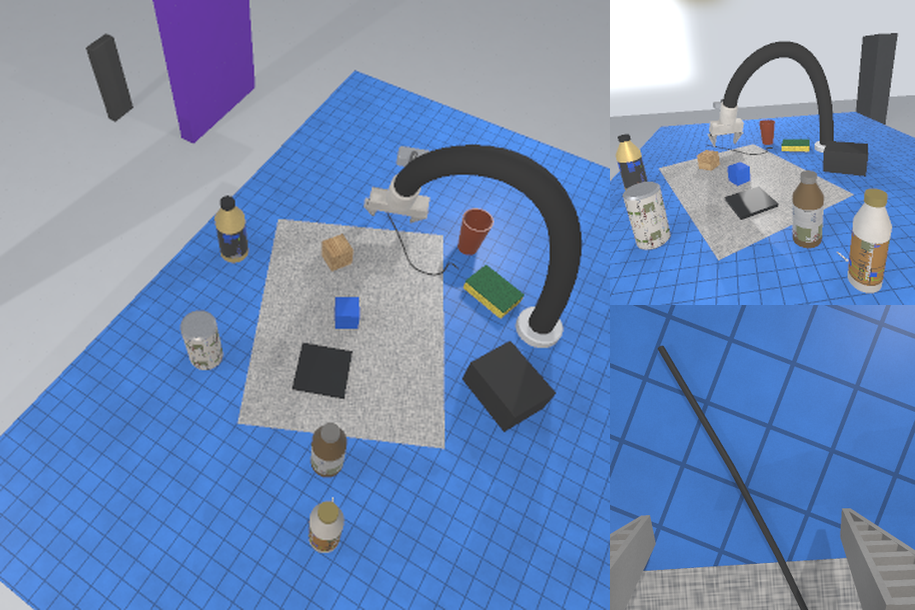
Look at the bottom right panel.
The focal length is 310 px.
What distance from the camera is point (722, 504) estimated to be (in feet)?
0.531

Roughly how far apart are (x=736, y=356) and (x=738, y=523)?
0.279ft

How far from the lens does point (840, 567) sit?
15.6 centimetres

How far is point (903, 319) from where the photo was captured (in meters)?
0.151

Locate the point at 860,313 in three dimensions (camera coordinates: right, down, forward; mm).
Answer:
(49, -73, 153)

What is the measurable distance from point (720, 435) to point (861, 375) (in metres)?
0.078

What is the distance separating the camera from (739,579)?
16.1cm

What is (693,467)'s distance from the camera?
0.535 ft

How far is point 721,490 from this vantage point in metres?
0.162

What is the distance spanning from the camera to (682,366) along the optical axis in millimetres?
163

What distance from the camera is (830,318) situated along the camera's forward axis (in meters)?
0.155

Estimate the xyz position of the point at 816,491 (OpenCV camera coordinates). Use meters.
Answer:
(0.027, 0.017, 0.157)

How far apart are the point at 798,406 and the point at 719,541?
0.080 metres

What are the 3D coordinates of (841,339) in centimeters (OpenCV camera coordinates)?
(4.0, -6.0, 15.5)

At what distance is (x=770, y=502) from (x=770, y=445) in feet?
0.096

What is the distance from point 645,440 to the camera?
0.165 metres
